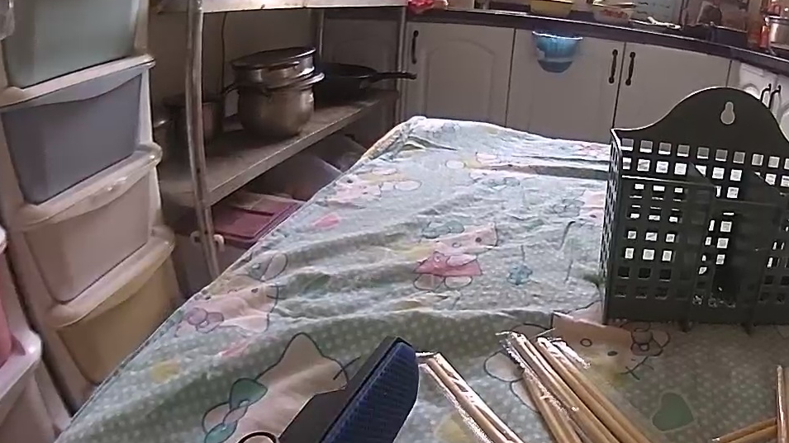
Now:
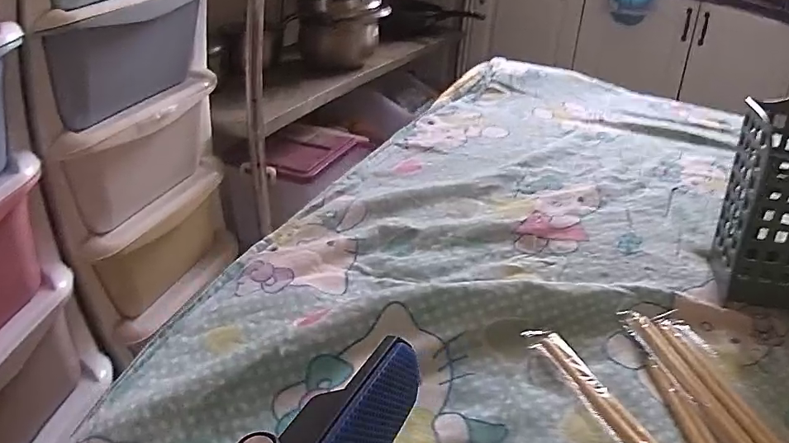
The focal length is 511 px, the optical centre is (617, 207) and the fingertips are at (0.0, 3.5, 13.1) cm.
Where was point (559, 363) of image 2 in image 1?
[440, 379]
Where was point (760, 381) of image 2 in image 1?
[633, 387]
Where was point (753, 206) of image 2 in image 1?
[616, 227]
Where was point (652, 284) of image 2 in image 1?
[536, 308]
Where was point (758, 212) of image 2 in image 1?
[621, 232]
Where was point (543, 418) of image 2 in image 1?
[422, 424]
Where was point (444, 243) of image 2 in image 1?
[352, 285]
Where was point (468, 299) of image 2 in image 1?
[363, 328]
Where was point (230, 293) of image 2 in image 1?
[171, 335]
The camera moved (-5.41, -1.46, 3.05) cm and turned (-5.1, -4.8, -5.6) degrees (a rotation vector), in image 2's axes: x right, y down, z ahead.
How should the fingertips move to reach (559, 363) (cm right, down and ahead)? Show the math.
Same point in image 1: (440, 379)
Lens distortion: too large to triangulate
Estimated depth ≈ 24.6 cm
Right of the camera ≈ -2.9 cm
Down from the camera ≈ 7.9 cm
Offset = (right, down, depth) - fingertips = (-2.9, 7.9, 24.6) - (0.0, 3.5, 13.1) = (-2.9, 4.4, 11.5) cm
Between the fingers? no
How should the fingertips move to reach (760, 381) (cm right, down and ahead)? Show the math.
Same point in image 1: (633, 387)
Lens distortion: too large to triangulate
Estimated depth ≈ 26.2 cm
Right of the camera ≈ 7.9 cm
Down from the camera ≈ 9.6 cm
Offset = (right, down, depth) - fingertips = (7.9, 9.6, 26.2) - (0.0, 3.5, 13.1) = (7.9, 6.1, 13.1) cm
Between the fingers? no
